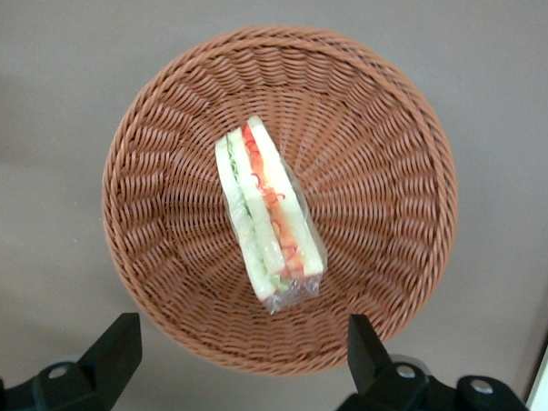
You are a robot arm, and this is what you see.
the surface at (x=28, y=196) depth value:
35.1 centimeters
the surface at (x=331, y=17) → the surface at (x=28, y=196) length:
34.0 centimeters
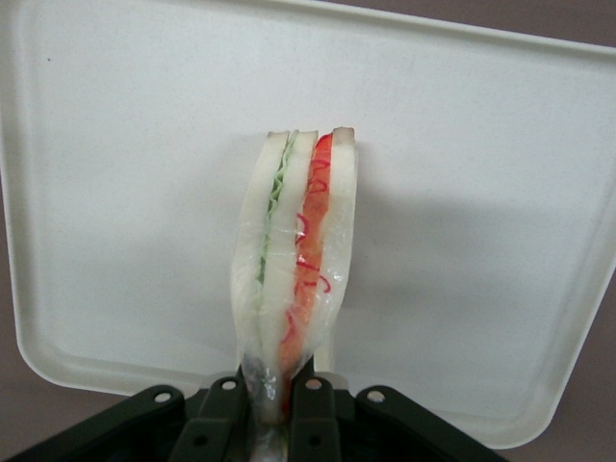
the surface at (x=420, y=70) depth value:
21.0 centimeters
the surface at (x=38, y=397) → the surface at (x=495, y=321) length:
34.3 centimeters
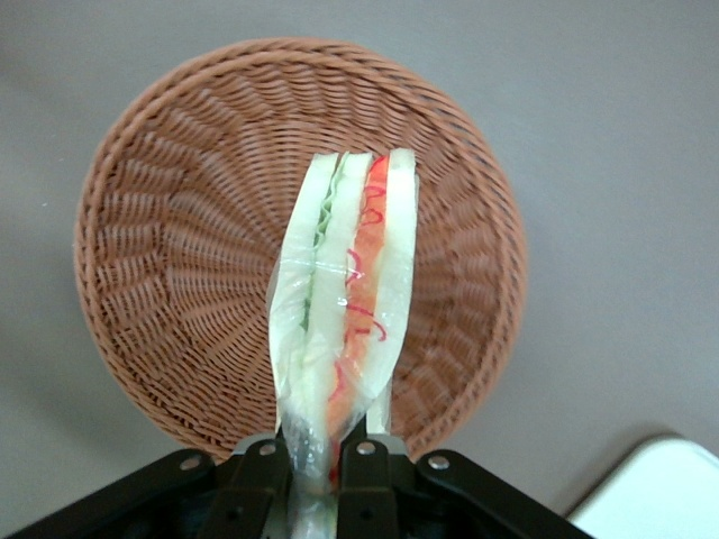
the surface at (x=179, y=93) depth value:
25.8 centimeters
the surface at (x=69, y=508) → the surface at (x=90, y=75) length:
32.3 centimeters
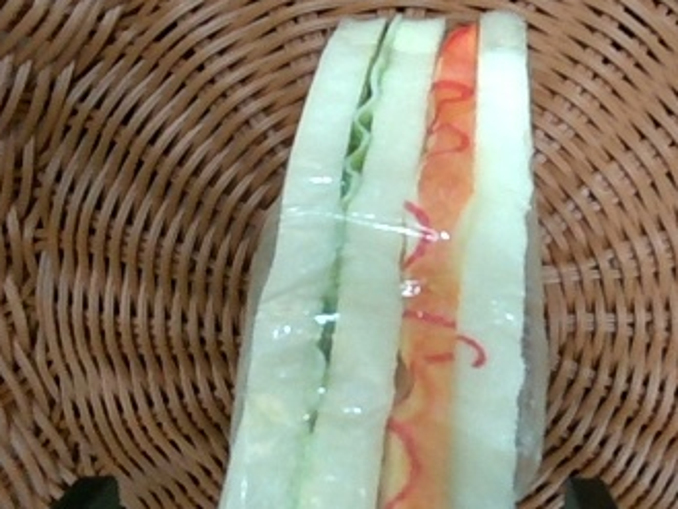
the surface at (x=602, y=423) depth value:
22.2 centimeters
the surface at (x=322, y=163) → the surface at (x=561, y=40) length:
8.0 centimeters
